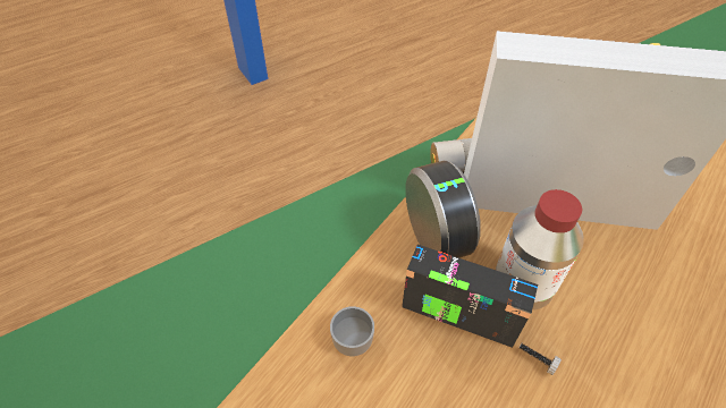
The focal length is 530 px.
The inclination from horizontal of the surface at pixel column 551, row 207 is 0°.
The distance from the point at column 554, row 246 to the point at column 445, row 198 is 3 in.
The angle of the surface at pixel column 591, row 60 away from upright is 89°.
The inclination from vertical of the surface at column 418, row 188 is 0°.
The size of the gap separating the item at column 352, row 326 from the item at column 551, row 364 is 5 in.
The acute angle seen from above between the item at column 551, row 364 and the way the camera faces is 55°.
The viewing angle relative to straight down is 39°.
